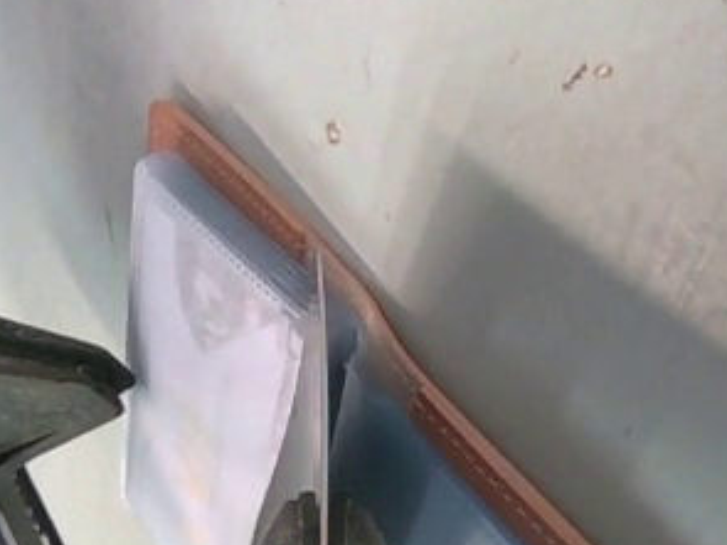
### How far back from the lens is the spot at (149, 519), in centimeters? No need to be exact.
25

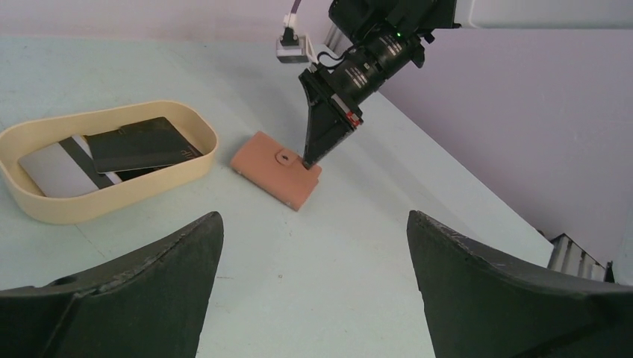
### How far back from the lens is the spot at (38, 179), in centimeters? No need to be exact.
29

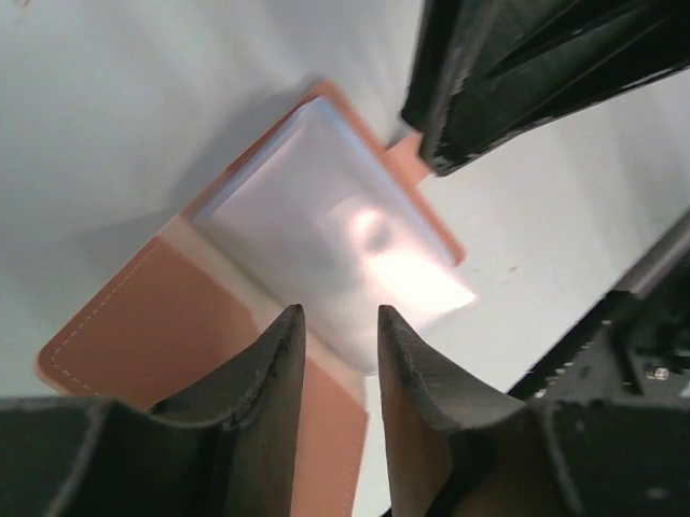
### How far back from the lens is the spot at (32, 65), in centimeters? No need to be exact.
15

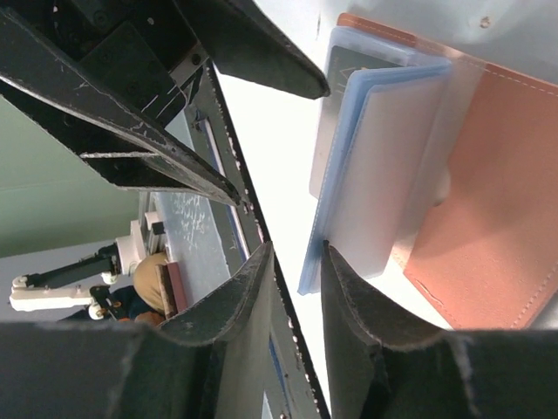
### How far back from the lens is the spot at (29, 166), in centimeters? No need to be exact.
157

